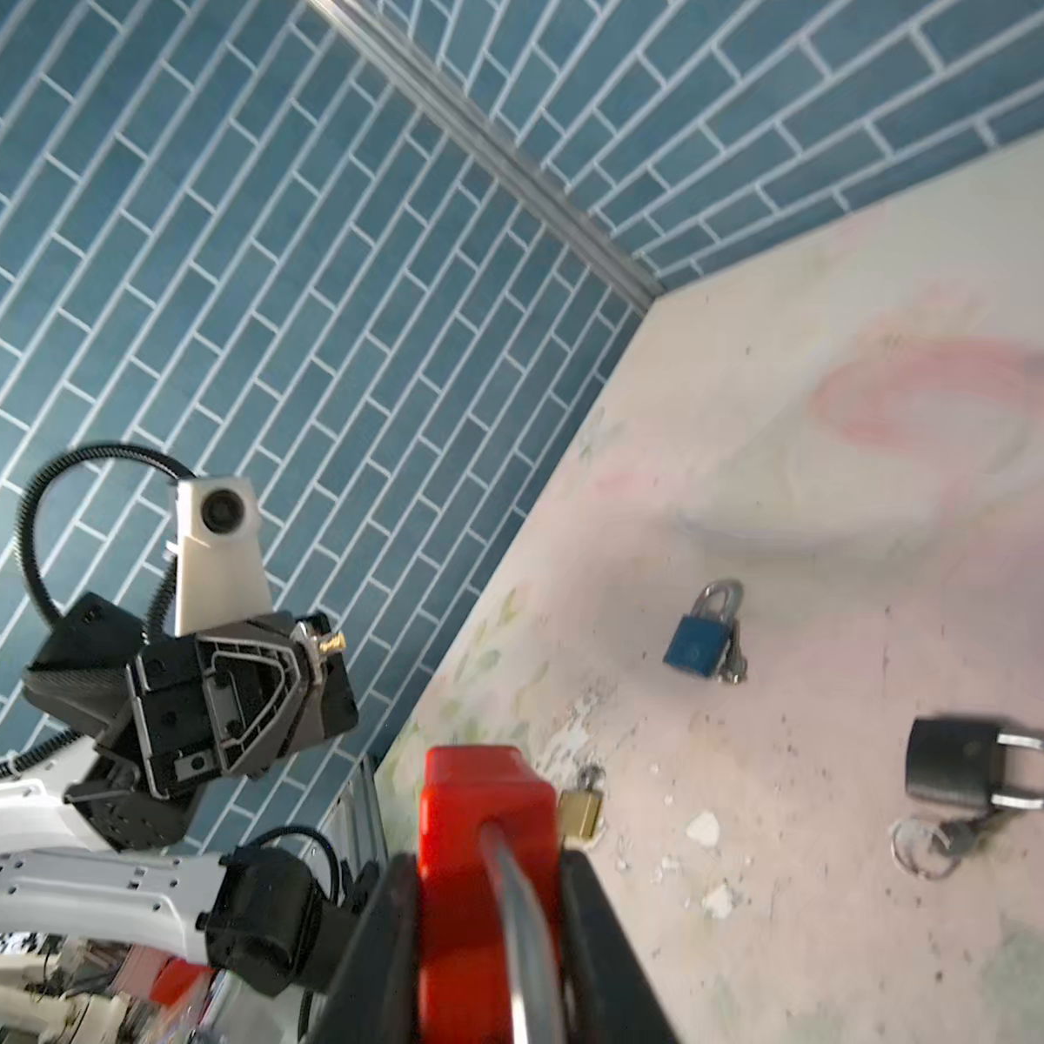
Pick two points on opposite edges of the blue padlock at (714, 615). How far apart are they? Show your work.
Actual size ≈ 6.7 cm
Endpoints: (702, 677), (722, 580)
Size in pixels = sqrt((722 - 702)^2 + (677 - 580)^2) = 99 px
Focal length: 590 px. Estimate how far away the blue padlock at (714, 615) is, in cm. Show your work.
Distance = focal length * actual size / size in pixels = 590 * 6.7 / 99 = 39.9 cm
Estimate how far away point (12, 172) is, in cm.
63.5
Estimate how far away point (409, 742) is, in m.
0.726
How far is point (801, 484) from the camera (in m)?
0.392
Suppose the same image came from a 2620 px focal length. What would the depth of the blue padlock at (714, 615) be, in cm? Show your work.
Distance = focal length * actual size / size in pixels = 2620 * 6.7 / 99 = 177.3 cm
